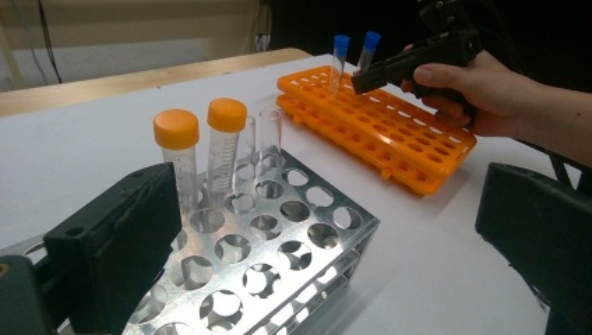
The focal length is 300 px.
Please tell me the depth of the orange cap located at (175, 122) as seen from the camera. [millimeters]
Seen from the camera, the orange cap located at (175, 122) lies at a depth of 144mm.
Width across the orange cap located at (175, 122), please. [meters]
A grasp on the orange cap located at (175, 122) requires a jaw opening of about 0.019m.
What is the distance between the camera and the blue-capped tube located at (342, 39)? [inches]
The camera is separated from the blue-capped tube located at (342, 39) by 12.9in.
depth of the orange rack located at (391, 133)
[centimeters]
The camera sees the orange rack located at (391, 133) at a depth of 34.4cm.
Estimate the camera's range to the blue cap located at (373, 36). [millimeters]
The distance between the lens and the blue cap located at (373, 36) is 349mm.
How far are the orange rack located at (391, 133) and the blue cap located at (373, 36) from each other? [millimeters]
The orange rack located at (391, 133) and the blue cap located at (373, 36) sit about 114mm from each other.
